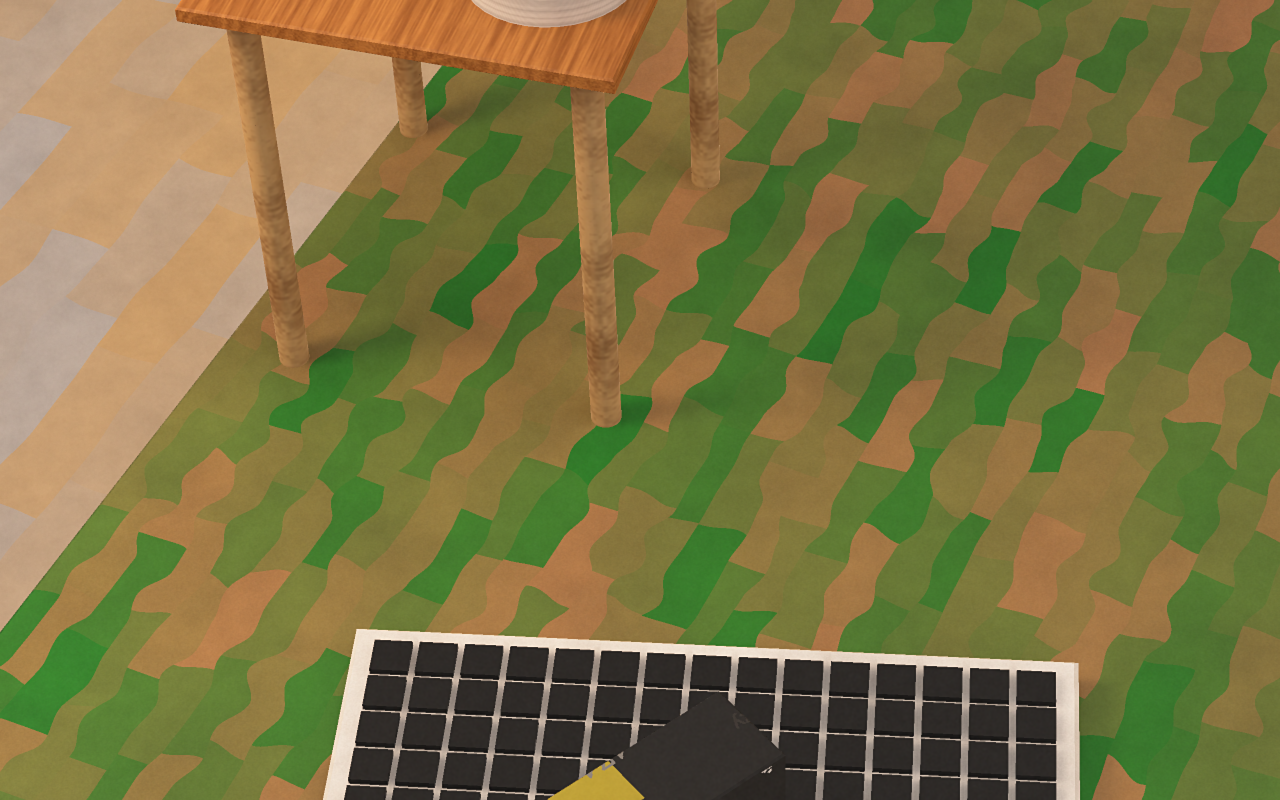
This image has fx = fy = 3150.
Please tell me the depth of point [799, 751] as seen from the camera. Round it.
1.3 meters.
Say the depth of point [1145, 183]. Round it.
1.5 meters.
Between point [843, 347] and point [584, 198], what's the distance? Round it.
0.2 meters.
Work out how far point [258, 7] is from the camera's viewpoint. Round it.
1.3 meters.
